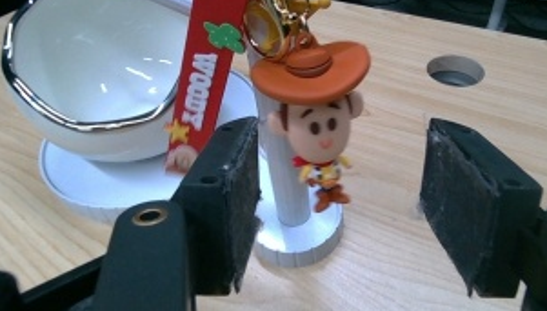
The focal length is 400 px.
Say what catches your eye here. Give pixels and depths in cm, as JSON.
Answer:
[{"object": "red strap", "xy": [208, 44], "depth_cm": 13.5}, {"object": "gold clasp", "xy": [275, 4], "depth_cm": 12.4}]

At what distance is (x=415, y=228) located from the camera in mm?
234

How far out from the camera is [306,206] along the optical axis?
225 mm

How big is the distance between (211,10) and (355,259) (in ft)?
0.526

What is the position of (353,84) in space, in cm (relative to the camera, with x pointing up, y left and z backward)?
(2.3, -2.6, -12.3)

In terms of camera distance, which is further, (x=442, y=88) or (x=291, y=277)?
(x=442, y=88)

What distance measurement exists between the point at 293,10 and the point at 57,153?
24.9 centimetres

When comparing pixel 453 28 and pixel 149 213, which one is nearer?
pixel 149 213

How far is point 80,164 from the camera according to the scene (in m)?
0.295

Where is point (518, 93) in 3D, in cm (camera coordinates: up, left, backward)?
(5.1, -20.2, -30.4)

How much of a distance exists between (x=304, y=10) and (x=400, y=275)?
0.515 feet

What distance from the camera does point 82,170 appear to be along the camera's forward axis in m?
0.291

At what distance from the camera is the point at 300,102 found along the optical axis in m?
0.123

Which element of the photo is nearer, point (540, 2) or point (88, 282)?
point (88, 282)

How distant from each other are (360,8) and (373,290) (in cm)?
33.4

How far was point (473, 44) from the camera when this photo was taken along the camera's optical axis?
0.362m

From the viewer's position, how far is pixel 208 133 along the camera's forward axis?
0.158m

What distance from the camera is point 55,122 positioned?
23.3 centimetres
